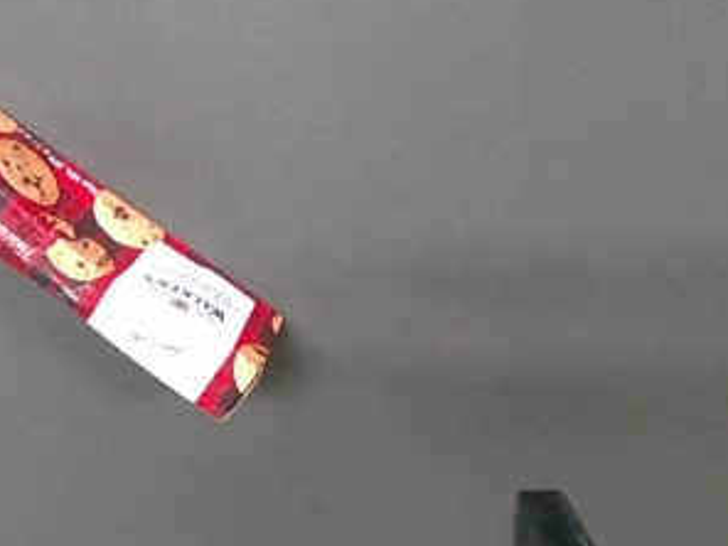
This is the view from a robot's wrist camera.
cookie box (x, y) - (x=79, y=254)
